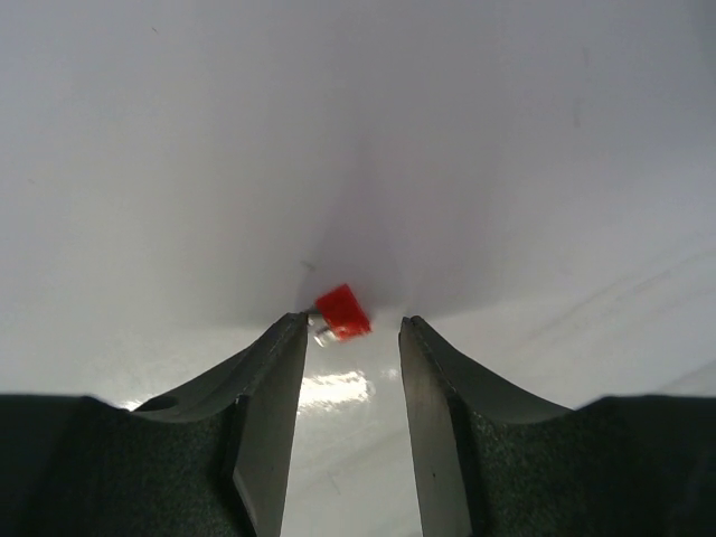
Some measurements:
How close are the fingertips to the red fuse at <339, 308>, distance-wise, in mm? Number only.
6

